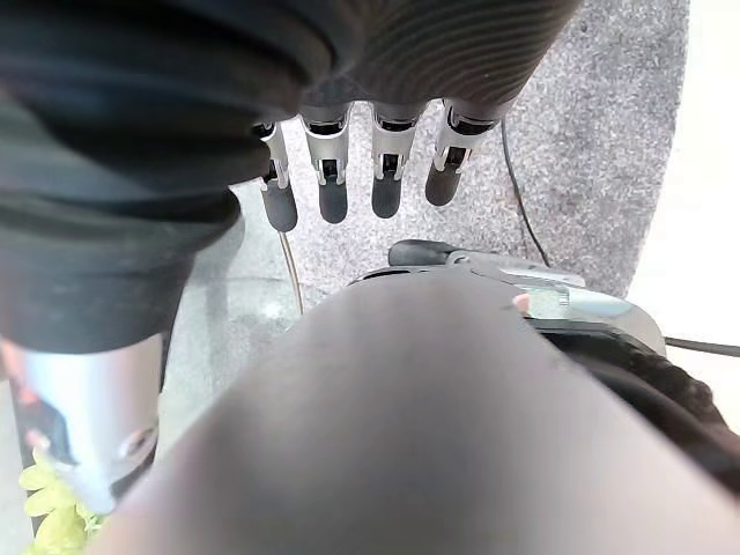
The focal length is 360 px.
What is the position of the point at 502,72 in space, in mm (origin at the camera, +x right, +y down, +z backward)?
(35, -52, -86)

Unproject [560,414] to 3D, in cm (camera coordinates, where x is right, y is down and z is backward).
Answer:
(5.5, 3.1, -9.8)

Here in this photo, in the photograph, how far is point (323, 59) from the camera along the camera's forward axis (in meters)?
0.060

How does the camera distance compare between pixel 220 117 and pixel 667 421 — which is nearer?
pixel 220 117

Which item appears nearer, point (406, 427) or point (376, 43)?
point (376, 43)

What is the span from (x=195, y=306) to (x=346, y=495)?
74.7 centimetres

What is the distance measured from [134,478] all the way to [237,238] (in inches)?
27.04

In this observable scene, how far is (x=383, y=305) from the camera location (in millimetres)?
145

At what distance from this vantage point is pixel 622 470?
0.388 ft

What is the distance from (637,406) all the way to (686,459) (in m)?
0.038

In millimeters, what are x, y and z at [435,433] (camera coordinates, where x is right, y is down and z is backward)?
(20, 33, -90)

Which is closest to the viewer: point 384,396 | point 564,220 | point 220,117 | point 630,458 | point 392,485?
point 220,117

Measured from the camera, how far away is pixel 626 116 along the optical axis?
591 millimetres

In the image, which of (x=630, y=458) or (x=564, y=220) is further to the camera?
(x=564, y=220)

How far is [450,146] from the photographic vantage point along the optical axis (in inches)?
5.60

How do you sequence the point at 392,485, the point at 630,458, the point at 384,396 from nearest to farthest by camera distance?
the point at 392,485
the point at 384,396
the point at 630,458

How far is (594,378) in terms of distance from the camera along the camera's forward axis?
11.7cm

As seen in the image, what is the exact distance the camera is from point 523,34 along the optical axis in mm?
72

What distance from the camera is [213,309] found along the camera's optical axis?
74.7 centimetres

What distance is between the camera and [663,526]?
10.4 cm

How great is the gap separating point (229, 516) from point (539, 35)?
0.114 meters

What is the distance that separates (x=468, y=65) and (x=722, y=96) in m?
0.787

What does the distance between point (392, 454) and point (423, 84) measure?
0.281 feet
